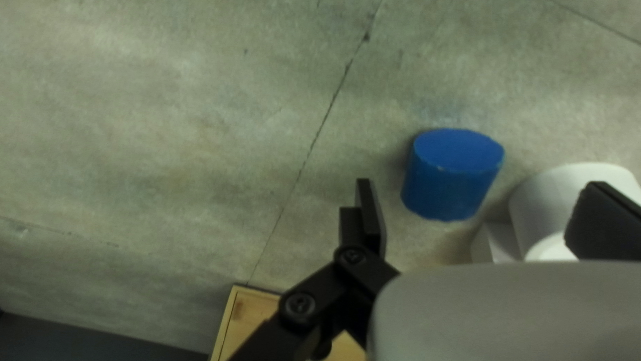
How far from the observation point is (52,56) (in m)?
0.180

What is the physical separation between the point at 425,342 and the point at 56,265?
1.418 feet

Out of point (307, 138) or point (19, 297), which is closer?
point (307, 138)

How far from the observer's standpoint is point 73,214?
29.3cm

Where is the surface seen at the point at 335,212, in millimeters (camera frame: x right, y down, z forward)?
(11, 22, 252)

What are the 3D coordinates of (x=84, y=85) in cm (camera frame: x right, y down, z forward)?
(-12.7, -5.2, 19.2)

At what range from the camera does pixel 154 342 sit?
0.567 metres

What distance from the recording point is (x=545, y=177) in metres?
0.199

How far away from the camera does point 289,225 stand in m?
0.271

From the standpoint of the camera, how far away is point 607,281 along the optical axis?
0.076 m

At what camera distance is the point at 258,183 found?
23.6 cm

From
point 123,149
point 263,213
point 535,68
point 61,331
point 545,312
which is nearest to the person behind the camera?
point 545,312

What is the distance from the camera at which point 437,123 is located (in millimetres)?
185

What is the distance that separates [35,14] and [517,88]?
0.740 ft

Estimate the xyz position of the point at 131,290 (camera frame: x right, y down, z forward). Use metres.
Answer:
(-0.214, 0.125, 0.406)

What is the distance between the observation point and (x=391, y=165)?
21.2 cm

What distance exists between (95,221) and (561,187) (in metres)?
0.335

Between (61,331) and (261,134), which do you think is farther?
(61,331)

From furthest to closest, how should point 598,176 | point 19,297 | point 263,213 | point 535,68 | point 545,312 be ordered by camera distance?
point 19,297
point 263,213
point 598,176
point 535,68
point 545,312

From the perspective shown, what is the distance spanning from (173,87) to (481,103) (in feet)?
0.511

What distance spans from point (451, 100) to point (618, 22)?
0.067 m

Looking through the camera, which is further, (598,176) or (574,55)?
(598,176)
